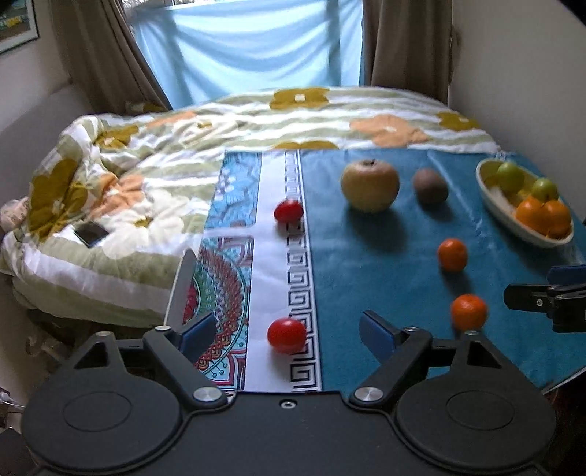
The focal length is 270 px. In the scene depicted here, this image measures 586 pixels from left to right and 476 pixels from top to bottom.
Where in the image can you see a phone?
(91,233)

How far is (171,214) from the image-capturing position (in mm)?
656

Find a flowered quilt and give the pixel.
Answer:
(220, 125)

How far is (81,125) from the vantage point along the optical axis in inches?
27.00

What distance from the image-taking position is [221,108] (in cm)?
106.3

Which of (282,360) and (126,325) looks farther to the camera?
(126,325)

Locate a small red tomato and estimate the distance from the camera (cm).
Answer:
(286, 335), 21.2 cm

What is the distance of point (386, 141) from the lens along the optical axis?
2.639ft

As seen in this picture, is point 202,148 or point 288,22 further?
point 288,22

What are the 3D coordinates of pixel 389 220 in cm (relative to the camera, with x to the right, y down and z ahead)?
(12.3, -4.1, 31.8)

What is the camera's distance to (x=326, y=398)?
0.062 meters

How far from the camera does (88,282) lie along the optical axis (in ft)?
1.762

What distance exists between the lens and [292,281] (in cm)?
27.2

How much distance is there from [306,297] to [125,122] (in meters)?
1.337

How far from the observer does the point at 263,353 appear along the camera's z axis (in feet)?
0.735

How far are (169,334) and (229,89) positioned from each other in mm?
1641

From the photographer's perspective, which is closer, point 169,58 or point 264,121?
point 264,121

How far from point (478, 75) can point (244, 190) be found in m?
1.381

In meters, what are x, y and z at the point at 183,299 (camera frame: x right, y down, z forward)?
(-0.100, 0.043, 0.243)

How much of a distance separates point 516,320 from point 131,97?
188.2 centimetres
